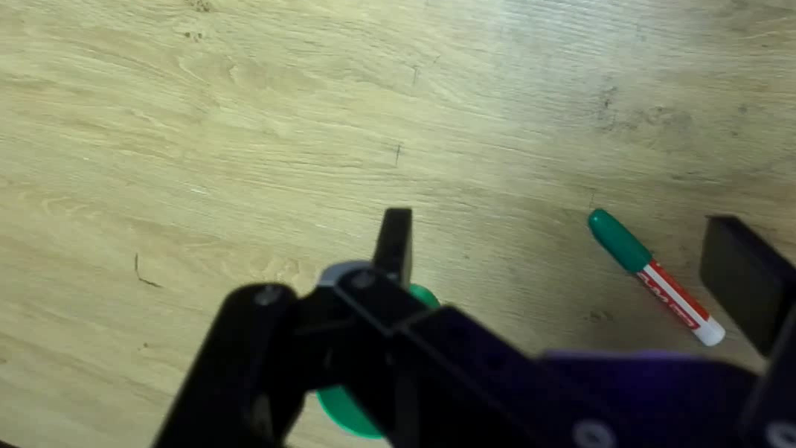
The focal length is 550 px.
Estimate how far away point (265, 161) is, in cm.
45.8
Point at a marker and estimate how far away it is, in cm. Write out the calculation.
Location: (656, 277)
Edge pixels: (590, 212), (717, 344)
Apparent span = sqrt((717 - 590)^2 + (344 - 212)^2) = 183 px
True span: about 13.2 cm
Distance from the camera = focal length * true span / apparent span = 550 * 13.2 / 183 = 39.7 cm
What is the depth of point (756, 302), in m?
0.132
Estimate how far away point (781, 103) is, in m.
0.360
